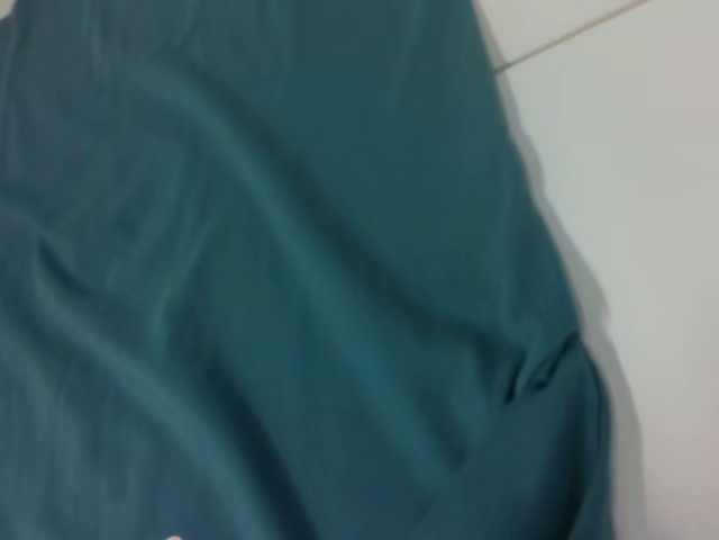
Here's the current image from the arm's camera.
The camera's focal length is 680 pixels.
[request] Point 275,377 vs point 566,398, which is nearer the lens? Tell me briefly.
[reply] The nearer one is point 566,398.
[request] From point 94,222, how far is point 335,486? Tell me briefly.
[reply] I get 22.8 centimetres.
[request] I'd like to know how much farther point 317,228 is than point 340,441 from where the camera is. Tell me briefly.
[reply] My estimate is 4.8 centimetres.
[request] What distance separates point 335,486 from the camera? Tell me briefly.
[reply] Roughly 24.5 centimetres from the viewpoint.
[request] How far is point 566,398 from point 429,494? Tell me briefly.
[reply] They're about 5.5 centimetres apart.
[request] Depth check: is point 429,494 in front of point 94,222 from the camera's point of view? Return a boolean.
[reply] True
